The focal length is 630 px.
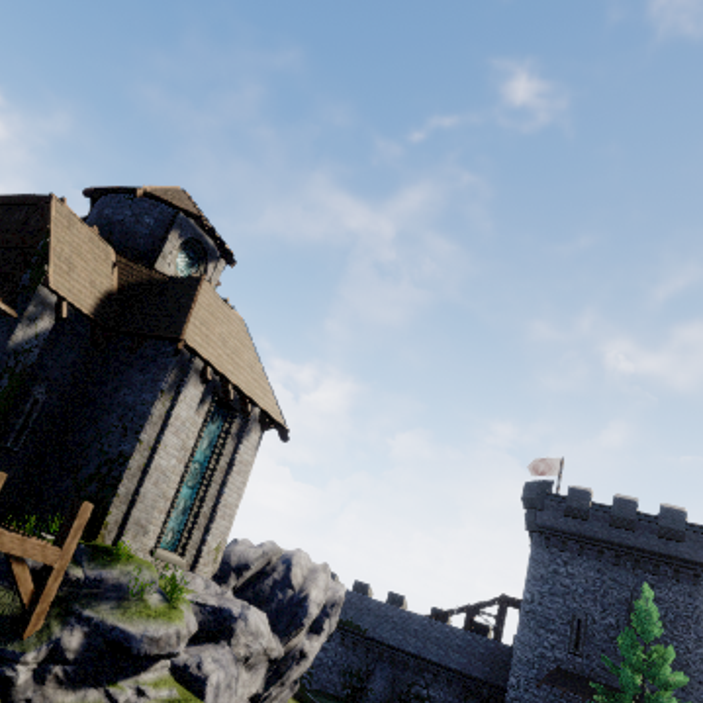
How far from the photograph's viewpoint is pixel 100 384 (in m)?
17.8

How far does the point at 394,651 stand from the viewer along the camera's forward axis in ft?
150

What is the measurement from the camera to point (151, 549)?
17.3 meters

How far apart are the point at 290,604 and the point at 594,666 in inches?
1019

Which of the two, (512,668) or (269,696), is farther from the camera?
(512,668)

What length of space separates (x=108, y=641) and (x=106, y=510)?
375cm

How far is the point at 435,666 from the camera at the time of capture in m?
44.6

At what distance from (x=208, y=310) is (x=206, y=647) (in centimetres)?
973

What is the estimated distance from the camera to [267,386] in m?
22.5

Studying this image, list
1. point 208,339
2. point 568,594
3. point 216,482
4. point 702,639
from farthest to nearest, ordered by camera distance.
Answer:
1. point 568,594
2. point 702,639
3. point 216,482
4. point 208,339

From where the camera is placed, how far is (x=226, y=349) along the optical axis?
19.9 m

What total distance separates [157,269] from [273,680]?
46.4 ft

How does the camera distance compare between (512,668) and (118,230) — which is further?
(512,668)

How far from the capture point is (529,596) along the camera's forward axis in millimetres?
41834

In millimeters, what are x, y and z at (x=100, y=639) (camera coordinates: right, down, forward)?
(-5298, 5999, 12727)

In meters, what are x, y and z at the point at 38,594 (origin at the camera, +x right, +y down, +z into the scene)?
(-6.36, 4.89, 12.08)

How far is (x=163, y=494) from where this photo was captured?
17.6m

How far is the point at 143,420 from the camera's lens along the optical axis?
656 inches

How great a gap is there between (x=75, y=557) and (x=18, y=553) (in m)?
2.48

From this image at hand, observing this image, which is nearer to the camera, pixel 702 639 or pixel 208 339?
pixel 208 339

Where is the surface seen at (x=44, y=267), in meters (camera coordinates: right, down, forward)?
(-8.61, -2.33, 16.35)

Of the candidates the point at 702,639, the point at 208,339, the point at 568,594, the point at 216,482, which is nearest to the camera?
the point at 208,339

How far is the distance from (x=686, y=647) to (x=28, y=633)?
37770mm
